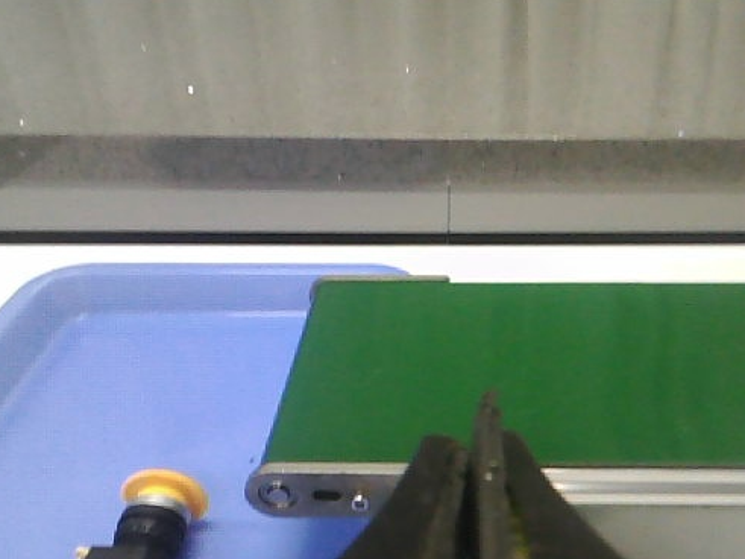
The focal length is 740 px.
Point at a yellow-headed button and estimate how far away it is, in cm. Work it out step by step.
Location: (169, 483)
Edge pixels: (128, 480), (209, 501)
Size in the image = sqrt((209 - 128)**2 + (501 - 480)**2) = 84 px
Actual size ~ 3.7 cm
Distance = focal length * actual size / size in the image = 740 * 3.7 / 84 = 32.6 cm
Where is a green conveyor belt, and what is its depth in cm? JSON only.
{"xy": [610, 374], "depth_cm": 36.0}
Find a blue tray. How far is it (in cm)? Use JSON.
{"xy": [122, 369], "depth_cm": 46.1}
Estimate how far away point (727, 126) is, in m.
0.61
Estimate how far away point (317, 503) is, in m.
0.31
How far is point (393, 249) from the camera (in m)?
0.60
